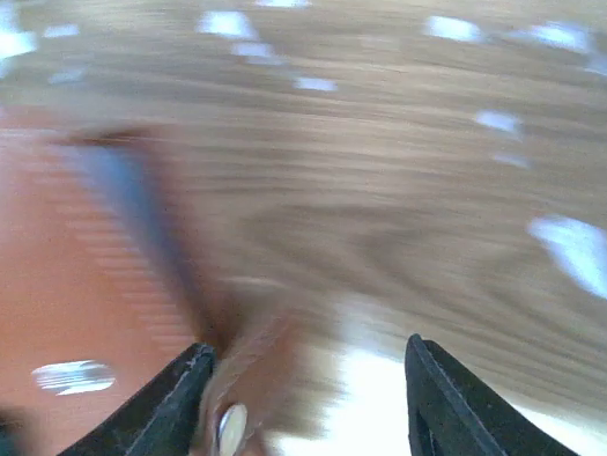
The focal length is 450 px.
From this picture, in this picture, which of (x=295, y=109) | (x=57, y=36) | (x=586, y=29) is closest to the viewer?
(x=586, y=29)

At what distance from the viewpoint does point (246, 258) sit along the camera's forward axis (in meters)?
0.141

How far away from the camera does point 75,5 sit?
15.7 cm

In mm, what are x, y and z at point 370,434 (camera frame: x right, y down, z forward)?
(19, 59, 131)

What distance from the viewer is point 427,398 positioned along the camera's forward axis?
8.3 centimetres

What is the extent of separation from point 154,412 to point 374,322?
7.4 cm

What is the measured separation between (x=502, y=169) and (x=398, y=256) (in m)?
0.035

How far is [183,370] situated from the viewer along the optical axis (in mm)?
80

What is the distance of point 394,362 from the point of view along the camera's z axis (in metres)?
0.127

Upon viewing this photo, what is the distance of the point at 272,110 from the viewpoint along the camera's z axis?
13.3 cm

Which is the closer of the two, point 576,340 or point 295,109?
point 576,340

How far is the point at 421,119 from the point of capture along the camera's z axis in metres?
0.117

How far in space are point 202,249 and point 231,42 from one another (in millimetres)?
65

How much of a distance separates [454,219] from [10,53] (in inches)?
6.79

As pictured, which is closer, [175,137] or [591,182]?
[591,182]

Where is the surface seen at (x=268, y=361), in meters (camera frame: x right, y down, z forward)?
(-0.010, 0.037, 0.127)

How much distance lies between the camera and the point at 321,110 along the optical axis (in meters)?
0.127

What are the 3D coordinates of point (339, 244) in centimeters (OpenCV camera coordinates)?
(1.0, 0.5, 12.9)

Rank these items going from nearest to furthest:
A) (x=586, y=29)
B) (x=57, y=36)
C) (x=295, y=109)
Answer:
(x=586, y=29) → (x=295, y=109) → (x=57, y=36)

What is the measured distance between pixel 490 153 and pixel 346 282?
0.052m

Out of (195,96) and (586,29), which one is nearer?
(586,29)

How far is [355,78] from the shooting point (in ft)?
0.403

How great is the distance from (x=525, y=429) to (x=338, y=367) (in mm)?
78
